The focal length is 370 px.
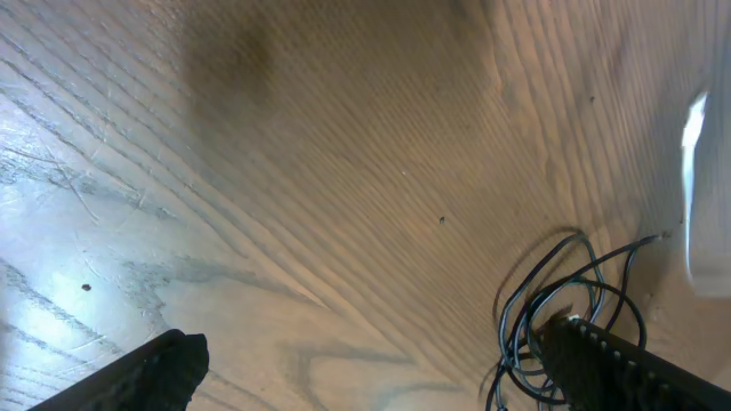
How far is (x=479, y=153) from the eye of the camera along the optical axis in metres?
0.252

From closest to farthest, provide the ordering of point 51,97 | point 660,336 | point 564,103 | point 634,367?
point 634,367, point 51,97, point 564,103, point 660,336

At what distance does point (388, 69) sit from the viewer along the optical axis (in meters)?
0.201

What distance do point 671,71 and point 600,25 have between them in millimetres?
112

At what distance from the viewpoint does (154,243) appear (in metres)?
0.180

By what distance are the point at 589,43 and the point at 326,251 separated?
0.235 m

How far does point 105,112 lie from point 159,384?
127 millimetres

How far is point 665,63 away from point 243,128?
1.133ft

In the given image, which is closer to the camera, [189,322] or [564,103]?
[189,322]

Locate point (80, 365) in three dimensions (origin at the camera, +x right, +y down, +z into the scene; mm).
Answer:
(-145, 80, 185)

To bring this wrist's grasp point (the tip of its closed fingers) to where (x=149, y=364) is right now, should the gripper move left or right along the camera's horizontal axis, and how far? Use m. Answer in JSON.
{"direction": "left", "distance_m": 0.041}

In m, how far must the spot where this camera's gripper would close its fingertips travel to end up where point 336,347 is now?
0.177

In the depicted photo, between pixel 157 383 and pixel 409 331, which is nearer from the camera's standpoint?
pixel 157 383

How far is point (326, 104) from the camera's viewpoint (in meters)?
0.193

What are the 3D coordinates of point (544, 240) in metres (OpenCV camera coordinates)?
(0.153, 0.028, 0.322)

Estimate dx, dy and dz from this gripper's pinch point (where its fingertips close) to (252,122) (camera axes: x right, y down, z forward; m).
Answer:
(-0.055, -0.075, 0.085)

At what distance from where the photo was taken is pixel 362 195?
0.732ft

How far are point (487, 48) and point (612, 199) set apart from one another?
220 millimetres

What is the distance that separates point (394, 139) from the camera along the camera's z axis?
0.717 ft

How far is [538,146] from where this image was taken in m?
0.276

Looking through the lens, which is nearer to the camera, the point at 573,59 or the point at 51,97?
the point at 51,97

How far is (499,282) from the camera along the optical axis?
0.316 m

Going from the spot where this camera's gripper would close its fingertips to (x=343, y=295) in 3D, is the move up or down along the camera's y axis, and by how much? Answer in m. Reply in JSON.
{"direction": "down", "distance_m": 0.024}

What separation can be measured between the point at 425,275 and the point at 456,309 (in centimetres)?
5.5

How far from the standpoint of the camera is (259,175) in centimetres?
19.1

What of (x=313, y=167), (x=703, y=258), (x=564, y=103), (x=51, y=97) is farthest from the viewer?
(x=703, y=258)

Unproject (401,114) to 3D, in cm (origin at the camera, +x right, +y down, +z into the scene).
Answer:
(1.9, -5.4, 21.4)
